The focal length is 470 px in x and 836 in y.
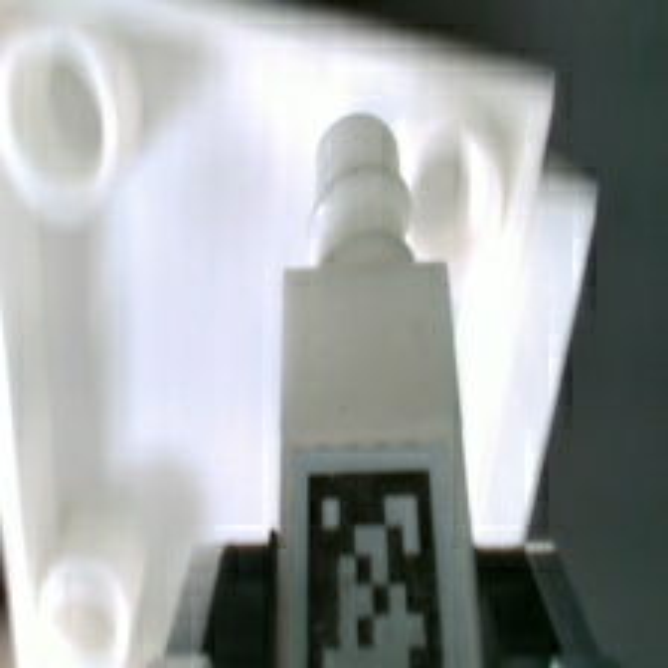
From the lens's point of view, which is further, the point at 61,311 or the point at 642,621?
the point at 642,621

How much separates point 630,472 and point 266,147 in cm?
17.5

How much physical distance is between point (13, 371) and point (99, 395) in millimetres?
31

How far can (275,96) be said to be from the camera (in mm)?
159

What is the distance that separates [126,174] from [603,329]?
184 millimetres

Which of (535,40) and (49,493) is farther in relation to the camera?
(49,493)

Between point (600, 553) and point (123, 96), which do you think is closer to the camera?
point (123, 96)

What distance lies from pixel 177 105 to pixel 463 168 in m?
0.10

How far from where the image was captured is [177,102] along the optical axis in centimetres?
15.8

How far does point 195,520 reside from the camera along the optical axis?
19.8 cm

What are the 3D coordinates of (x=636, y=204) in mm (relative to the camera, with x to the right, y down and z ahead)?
(112, -26, 178)

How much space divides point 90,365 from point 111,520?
0.04 metres

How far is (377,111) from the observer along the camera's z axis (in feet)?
0.53

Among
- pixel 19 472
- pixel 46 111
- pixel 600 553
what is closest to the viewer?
pixel 46 111

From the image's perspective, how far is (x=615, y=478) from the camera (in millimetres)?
208

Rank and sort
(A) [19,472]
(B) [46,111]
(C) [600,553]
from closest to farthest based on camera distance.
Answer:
1. (B) [46,111]
2. (A) [19,472]
3. (C) [600,553]

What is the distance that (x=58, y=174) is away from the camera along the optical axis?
162 millimetres

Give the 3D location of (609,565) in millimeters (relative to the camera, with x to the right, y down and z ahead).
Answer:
(126, 62, 220)

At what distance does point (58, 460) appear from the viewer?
0.613ft

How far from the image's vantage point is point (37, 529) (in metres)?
0.19

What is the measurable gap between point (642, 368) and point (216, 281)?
0.17 meters

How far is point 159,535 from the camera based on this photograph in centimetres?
19.9

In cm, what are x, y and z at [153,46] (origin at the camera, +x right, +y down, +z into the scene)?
(-6.0, -5.2, 15.4)
